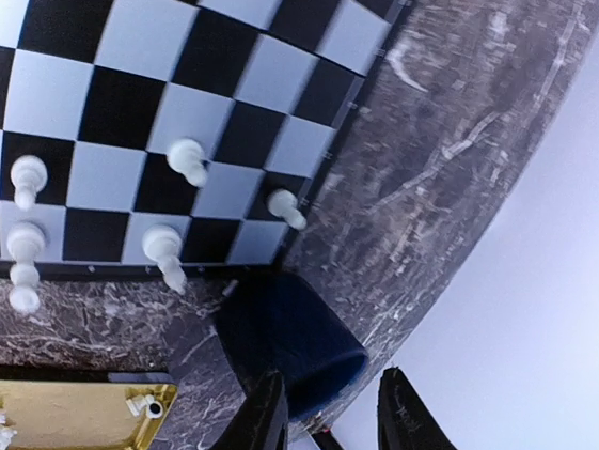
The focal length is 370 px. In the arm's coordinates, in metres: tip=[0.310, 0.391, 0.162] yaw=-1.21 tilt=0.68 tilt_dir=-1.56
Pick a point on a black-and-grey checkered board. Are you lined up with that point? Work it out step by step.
Black-and-grey checkered board: at (236, 46)
Going straight down, the gripper lands at: (188, 191)
Gap right in the picture ≈ 0.033 m
Gap up in the picture ≈ 0.063 m
Picture right, in the arm's axes = (cos(yaw), sin(yaw)) = (cos(-1.21), sin(-1.21)) = (0.353, -0.936)
Picture up, in the arm's axes = (-sin(yaw), cos(yaw)) = (0.936, 0.353)
Move = gap right · picture right + gap up · picture up = 0.033 · (0.353, -0.936) + 0.063 · (0.936, 0.353) = (0.071, -0.009) m
New position = tip + move = (0.310, 0.391) + (0.071, -0.009) = (0.381, 0.382) m
Length of the move = √(0.071² + (-0.009)²) = 0.072 m
Lined up (within 0.02 m)? 0.072 ≥ 0.02, so no
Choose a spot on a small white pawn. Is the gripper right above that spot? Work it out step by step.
Small white pawn: at (281, 203)
Going straight down, the gripper lands at: (188, 191)
Gap right in the picture ≈ 0.046 m
Gap up in the picture ≈ -0.025 m
Picture right, in the arm's axes = (cos(yaw), sin(yaw)) = (cos(-1.21), sin(-1.21)) = (0.353, -0.936)
Picture up, in the arm's axes = (-sin(yaw), cos(yaw)) = (0.936, 0.353)
Move = gap right · picture right + gap up · picture up = 0.046 · (0.353, -0.936) + (-0.025) · (0.936, 0.353) = (-0.007, -0.052) m
New position = tip + move = (0.310, 0.391) + (-0.007, -0.052) = (0.303, 0.339) m
Length of the move = √((-0.007)² + (-0.052)²) = 0.052 m
Lined up (within 0.02 m)? 0.052 ≥ 0.02, so no
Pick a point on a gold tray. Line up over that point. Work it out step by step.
Gold tray: at (58, 418)
Going straight down, the gripper lands at: (188, 191)
Gap right in the picture ≈ -0.176 m
Gap up in the picture ≈ -0.170 m
Picture right, in the arm's axes = (cos(yaw), sin(yaw)) = (cos(-1.21), sin(-1.21)) = (0.353, -0.936)
Picture up, in the arm's axes = (-sin(yaw), cos(yaw)) = (0.936, 0.353)
Move = gap right · picture right + gap up · picture up = -0.176 · (0.353, -0.936) + (-0.170) · (0.936, 0.353) = (-0.221, 0.105) m
New position = tip + move = (0.310, 0.391) + (-0.221, 0.105) = (0.089, 0.496) m
Length of the move = √((-0.221)² + 0.105²) = 0.245 m
Lined up to begin with (within 0.02 m)? 0.245 ≥ 0.02, so no
